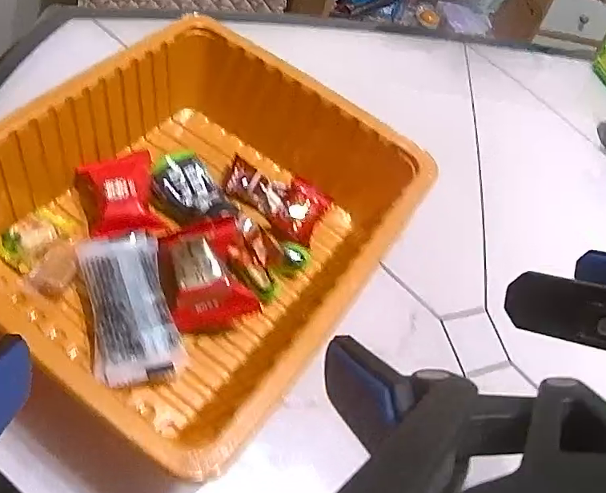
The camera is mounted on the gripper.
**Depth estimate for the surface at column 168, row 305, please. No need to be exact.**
Along the camera's viewing axis, the surface at column 168, row 305 is 33 centimeters out.

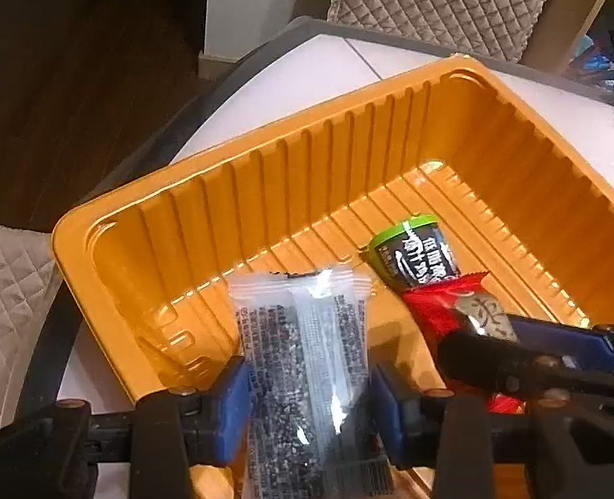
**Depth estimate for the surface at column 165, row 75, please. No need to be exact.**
Along the camera's viewing axis, the surface at column 165, row 75 is 142 centimeters out.

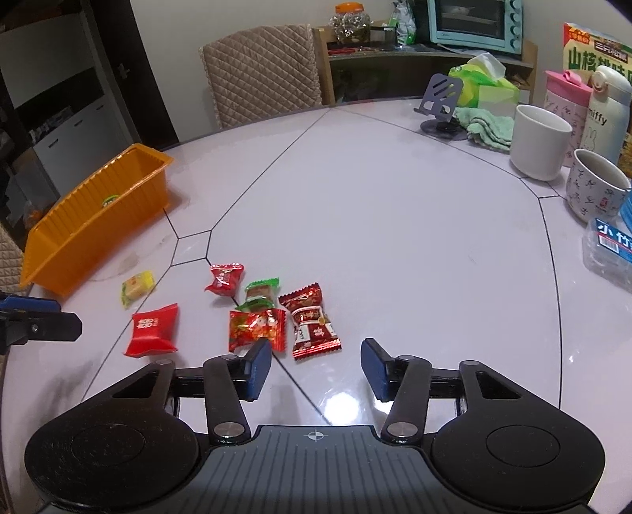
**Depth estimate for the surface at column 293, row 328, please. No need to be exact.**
Along the camera's viewing axis, the surface at column 293, row 328 is 23 centimeters out.

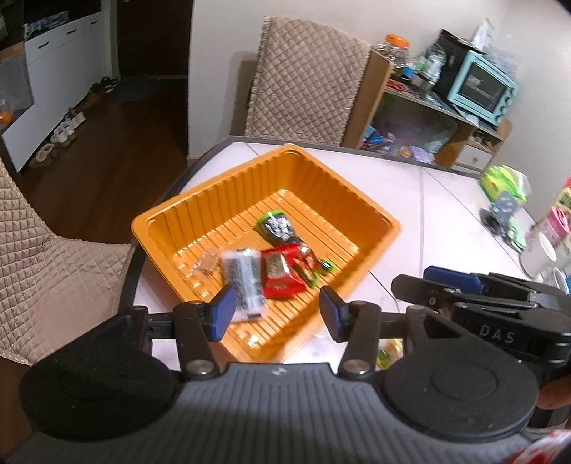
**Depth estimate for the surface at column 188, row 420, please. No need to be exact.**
Along the camera's viewing axis, the surface at column 188, row 420 is 4 centimeters out.

